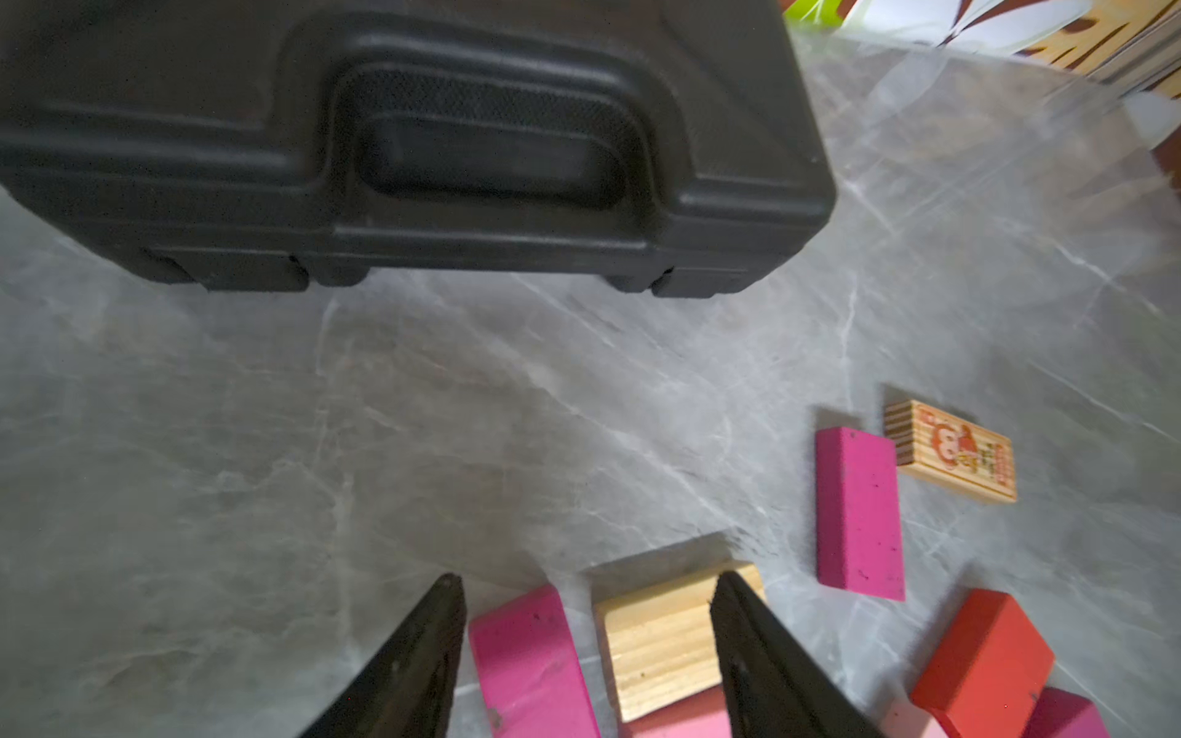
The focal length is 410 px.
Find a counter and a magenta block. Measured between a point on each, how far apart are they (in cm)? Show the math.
Counter: pixel (318, 416), depth ≈ 13.9 cm
Magenta block: pixel (531, 653), depth ≈ 12.4 cm
Offset in the image plane ≈ 9.8 cm
Depth offset = 13.9 - 12.4 = 1.5 cm
Total distance = sqrt(offset in the image plane^2 + depth offset^2) = sqrt(9.8^2 + 1.5^2) = 9.9 cm
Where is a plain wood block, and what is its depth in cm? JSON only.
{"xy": [657, 645], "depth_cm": 13.4}
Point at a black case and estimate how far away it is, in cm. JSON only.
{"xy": [409, 147], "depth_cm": 13.1}
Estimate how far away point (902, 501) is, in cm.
19.1
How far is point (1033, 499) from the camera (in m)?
0.213
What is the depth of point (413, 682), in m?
0.066
